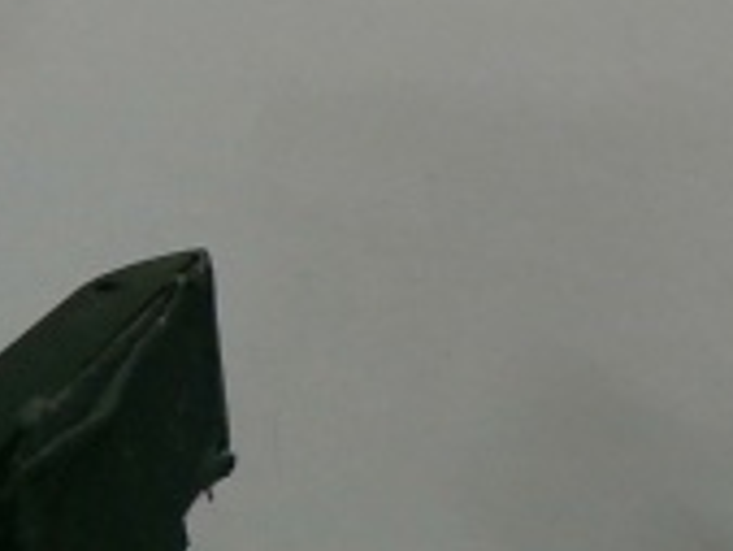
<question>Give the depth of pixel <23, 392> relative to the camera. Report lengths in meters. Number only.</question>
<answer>0.073</answer>
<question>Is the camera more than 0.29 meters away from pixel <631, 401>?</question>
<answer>No</answer>
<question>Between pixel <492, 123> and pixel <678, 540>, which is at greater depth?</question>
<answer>pixel <492, 123></answer>
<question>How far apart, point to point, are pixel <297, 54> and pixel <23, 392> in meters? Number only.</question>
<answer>0.133</answer>
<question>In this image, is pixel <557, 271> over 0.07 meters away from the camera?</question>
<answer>Yes</answer>
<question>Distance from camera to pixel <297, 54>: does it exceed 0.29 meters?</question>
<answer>No</answer>
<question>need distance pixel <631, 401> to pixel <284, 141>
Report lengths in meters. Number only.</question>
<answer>0.082</answer>
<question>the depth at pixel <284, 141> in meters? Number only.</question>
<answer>0.183</answer>
